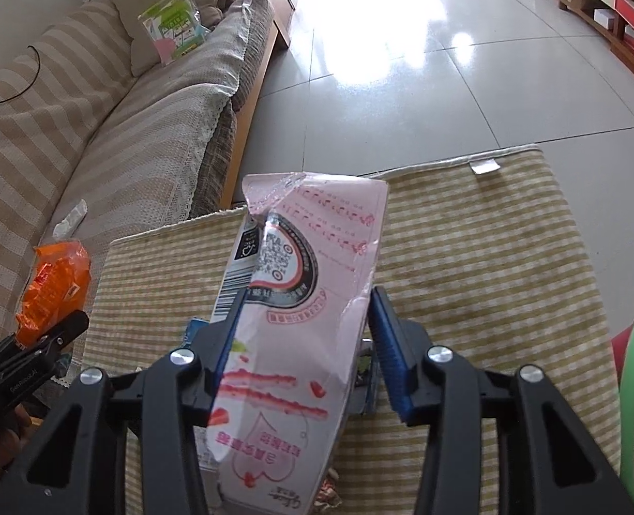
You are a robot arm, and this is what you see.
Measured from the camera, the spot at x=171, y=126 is 63.0 centimeters away.
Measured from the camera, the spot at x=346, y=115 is 100.1 centimeters away.
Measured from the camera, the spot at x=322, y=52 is 127.3 centimeters away.
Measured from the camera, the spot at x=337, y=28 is 136.3 centimeters away.
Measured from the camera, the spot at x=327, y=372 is 8.9 centimeters away.
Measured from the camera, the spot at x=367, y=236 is 13.1 centimeters away.
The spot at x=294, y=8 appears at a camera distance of 173.3 centimeters.
